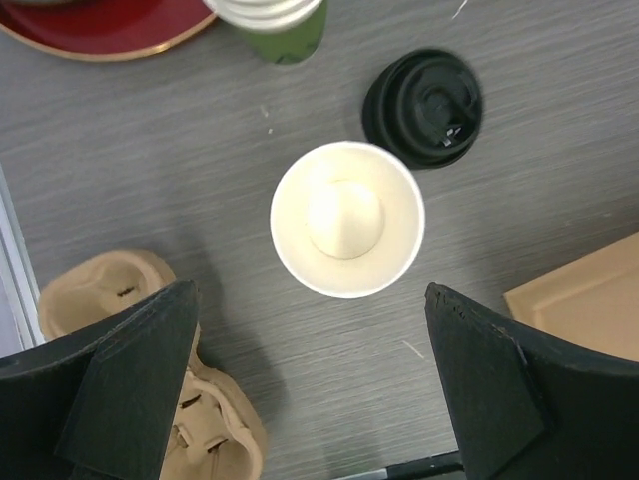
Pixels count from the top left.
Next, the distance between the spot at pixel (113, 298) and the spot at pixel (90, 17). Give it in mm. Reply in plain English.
Between the spot at pixel (113, 298) and the spot at pixel (90, 17), the distance is 240 millimeters.
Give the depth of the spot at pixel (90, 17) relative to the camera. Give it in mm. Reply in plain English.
From the viewpoint of this photo, the spot at pixel (90, 17) is 331 millimeters away.
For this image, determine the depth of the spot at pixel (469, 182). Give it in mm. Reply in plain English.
From the lens, the spot at pixel (469, 182) is about 333 millimeters away.
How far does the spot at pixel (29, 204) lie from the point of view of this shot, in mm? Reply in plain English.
Along the camera's viewing axis, the spot at pixel (29, 204) is 349 millimeters out.
